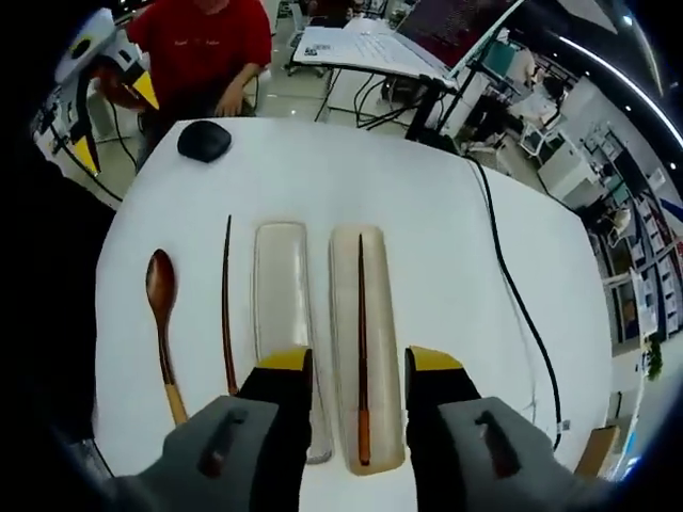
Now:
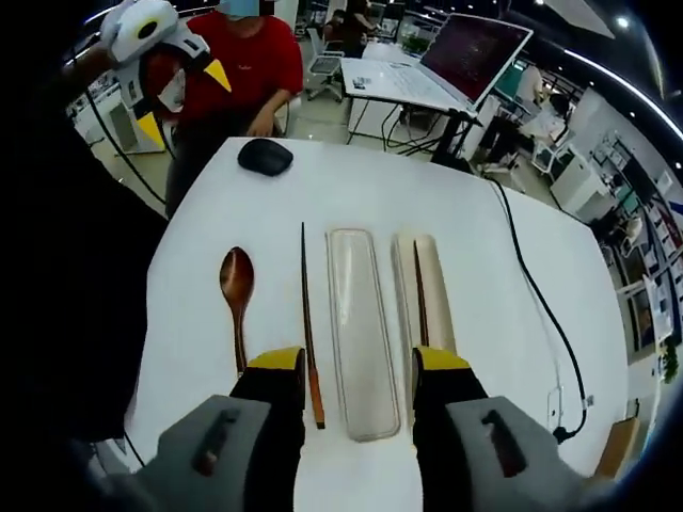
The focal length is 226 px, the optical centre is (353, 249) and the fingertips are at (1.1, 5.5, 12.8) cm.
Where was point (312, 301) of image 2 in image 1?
[232, 306]
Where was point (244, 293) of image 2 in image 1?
[167, 301]
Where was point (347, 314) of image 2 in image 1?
[269, 321]
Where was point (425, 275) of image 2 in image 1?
[368, 274]
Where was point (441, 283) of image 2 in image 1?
[386, 283]
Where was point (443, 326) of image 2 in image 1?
[385, 332]
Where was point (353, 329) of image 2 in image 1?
[276, 337]
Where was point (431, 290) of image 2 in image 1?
[374, 292]
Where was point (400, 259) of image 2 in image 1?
[336, 256]
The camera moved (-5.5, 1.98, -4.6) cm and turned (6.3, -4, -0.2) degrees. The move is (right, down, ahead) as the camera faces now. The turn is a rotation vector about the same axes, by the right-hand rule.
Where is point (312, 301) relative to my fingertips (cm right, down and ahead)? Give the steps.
Match in image 1: (232, 306)
Lens distortion: too large to triangulate
Depth by eye ≈ 22.7 cm
Right of the camera ≈ -4.3 cm
Down from the camera ≈ 5.4 cm
Offset = (right, down, depth) − fingertips = (-4.3, 5.4, 22.7) − (1.1, 5.5, 12.8) = (-5.4, -0.1, 9.9) cm
Between the fingers? no
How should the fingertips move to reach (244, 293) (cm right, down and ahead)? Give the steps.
Match in image 1: (167, 301)
Lens distortion: too large to triangulate
Depth by eye ≈ 20.8 cm
Right of the camera ≈ -11.1 cm
Down from the camera ≈ 4.5 cm
Offset = (right, down, depth) − fingertips = (-11.1, 4.5, 20.8) − (1.1, 5.5, 12.8) = (-12.2, -1.0, 8.0) cm
Between the fingers? no
